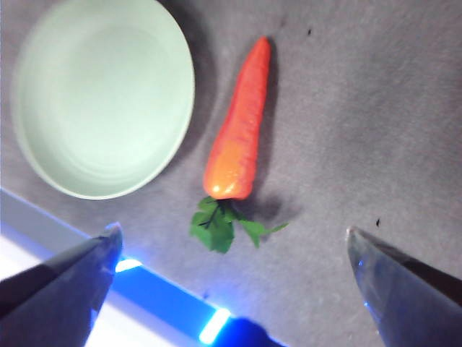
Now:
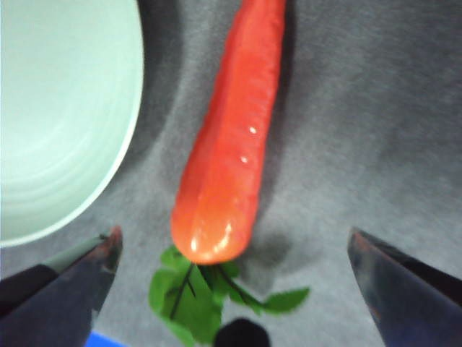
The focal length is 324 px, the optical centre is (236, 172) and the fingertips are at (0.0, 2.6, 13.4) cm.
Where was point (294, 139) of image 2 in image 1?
[280, 133]
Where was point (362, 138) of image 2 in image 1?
[321, 129]
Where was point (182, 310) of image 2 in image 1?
[208, 233]
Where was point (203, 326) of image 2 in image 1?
[220, 244]
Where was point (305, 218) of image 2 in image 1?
[290, 184]
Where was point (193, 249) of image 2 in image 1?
[214, 191]
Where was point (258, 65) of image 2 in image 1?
[252, 87]
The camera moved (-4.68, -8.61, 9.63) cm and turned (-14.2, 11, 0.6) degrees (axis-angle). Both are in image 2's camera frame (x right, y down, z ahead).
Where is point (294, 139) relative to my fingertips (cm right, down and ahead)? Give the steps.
In image 1: (280, 133)
Lens distortion: small
With the camera's turn undone = (280, 133) rotated by (14.2, -11, -0.6) degrees = (217, 47)
Parallax in y = 47 − 139 = -92 px
Pixels from centre = 47 − 172 = -125 px
Depth = (focal length × move down − pixels from centre × move ahead) / parallax = (324 × (-8.61) − (-125) × 9.63) / (-92) = (-2789.64 − (-1203.75)) / (-92) = -1585.89 / (-92) = 17.2 cm
Right of the camera = (x − centre x) × depth / focal length = (294 − 236) × 17.2 / 324 = 3.1 cm
Down from the camera = (y − centre y) × depth / focal length = (139 − 172) × 17.2 / 324 = -1.8 cm
Offset = (right, down, depth) − fingertips = (3.1, -1.8, 17.2) − (0.0, 2.6, 13.4) = (3.1, -4.4, 3.8) cm
Between the fingers? no
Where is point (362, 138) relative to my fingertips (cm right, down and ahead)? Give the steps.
In image 1: (321, 129)
Lens distortion: small
With the camera's turn undone = (321, 129) rotated by (14.2, -11, -0.6) degrees = (259, 45)
Parallax in x = 259 − 362 = -103 px
Pixels from centre = 259 − 236 = 23 px
Depth = (focal length × move right − pixels from centre × move ahead) / parallax = (324 × (-4.68) − 23 × 9.63) / (-103) = (-1516.32 − 221.49) / (-103) = -1737.81 / (-103) = 16.9 cm
Right of the camera = (x − centre x) × depth / focal length = (362 − 236) × 16.9 / 324 = 6.6 cm
Down from the camera = (y − centre y) × depth / focal length = (138 − 172) × 16.9 / 324 = -1.8 cm
Offset = (right, down, depth) − fingertips = (6.6, -1.8, 16.9) − (0.0, 2.6, 13.4) = (6.6, -4.4, 3.5) cm
Between the fingers? no
